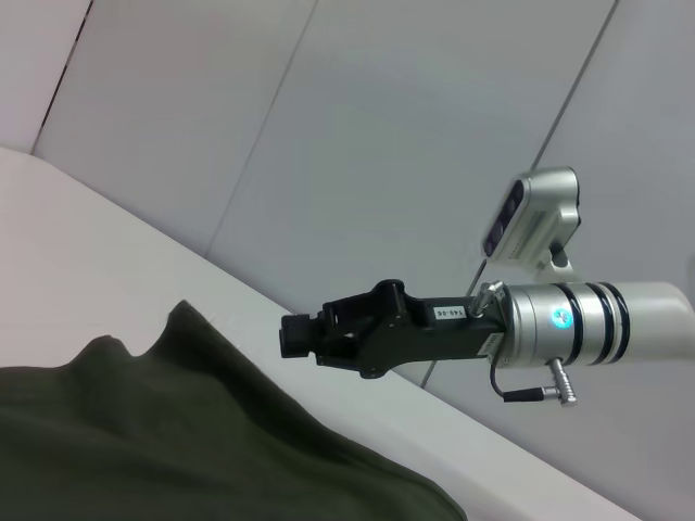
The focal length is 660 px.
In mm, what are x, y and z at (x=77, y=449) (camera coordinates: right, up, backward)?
(-146, -103, -371)

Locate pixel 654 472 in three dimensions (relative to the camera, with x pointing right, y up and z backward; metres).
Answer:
(0.352, -0.233, -0.747)

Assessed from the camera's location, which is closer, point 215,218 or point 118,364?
point 118,364

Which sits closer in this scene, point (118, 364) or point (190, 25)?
point (118, 364)

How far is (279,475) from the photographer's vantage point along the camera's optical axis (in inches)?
17.40

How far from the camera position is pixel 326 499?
0.437 meters

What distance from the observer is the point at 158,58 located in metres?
1.048

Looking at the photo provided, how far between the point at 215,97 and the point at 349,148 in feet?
0.782

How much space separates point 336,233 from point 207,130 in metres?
0.269

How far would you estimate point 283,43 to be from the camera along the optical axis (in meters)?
0.963

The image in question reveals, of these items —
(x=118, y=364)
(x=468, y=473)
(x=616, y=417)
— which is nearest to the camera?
(x=118, y=364)

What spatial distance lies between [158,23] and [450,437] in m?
0.775

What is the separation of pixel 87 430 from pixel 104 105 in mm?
813

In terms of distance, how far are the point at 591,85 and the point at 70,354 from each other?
0.651 m

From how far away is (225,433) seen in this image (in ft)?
1.534

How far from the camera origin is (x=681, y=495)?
0.739 m

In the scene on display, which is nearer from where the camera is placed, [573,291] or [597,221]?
[573,291]

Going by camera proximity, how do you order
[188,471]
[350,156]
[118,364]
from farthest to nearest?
[350,156], [118,364], [188,471]

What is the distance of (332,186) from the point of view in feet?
3.027

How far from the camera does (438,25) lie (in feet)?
2.866

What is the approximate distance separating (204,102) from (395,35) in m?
0.311

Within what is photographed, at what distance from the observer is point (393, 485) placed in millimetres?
500

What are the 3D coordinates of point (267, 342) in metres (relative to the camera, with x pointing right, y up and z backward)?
(-0.080, -0.086, -0.732)
